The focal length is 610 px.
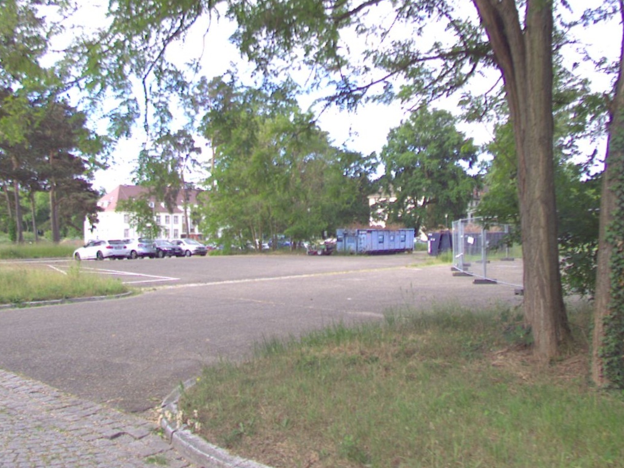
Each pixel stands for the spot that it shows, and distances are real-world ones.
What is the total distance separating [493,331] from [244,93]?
190 inches

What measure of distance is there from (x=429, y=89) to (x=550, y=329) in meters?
4.63

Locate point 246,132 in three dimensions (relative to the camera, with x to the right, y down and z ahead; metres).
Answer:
(-0.51, -0.76, 4.63)

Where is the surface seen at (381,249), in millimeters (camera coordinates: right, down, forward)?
(4729, 1028, 41864)

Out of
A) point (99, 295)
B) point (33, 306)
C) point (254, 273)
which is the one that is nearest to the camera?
point (33, 306)

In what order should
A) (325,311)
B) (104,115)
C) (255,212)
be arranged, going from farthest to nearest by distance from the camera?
(255,212) > (325,311) > (104,115)

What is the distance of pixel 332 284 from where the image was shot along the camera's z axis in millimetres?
20153

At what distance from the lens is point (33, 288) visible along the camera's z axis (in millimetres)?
15390

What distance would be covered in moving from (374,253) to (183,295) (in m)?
25.8

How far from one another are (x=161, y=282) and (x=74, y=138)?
17.2m

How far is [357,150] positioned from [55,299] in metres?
10.5

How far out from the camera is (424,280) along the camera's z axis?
21.2 metres

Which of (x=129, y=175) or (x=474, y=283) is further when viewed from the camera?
(x=474, y=283)

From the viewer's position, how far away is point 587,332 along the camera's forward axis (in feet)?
20.4

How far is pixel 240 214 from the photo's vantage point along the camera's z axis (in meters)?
42.1

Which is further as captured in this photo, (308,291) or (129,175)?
(308,291)

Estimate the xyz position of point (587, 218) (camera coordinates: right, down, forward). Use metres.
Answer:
(2.98, -0.17, 6.74)

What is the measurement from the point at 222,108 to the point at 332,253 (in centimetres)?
3447

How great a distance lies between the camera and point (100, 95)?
182 inches

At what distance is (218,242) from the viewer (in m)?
42.5

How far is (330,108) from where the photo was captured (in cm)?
693

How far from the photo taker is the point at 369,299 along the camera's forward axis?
14835 millimetres

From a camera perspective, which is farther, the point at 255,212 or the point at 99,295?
the point at 255,212
